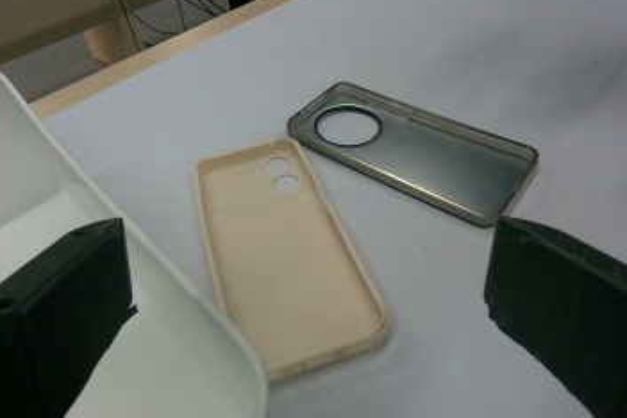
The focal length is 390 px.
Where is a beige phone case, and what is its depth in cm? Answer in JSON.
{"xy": [299, 297], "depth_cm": 21.3}
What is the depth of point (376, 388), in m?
0.177
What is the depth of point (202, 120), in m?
0.347
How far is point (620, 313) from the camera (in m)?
0.060
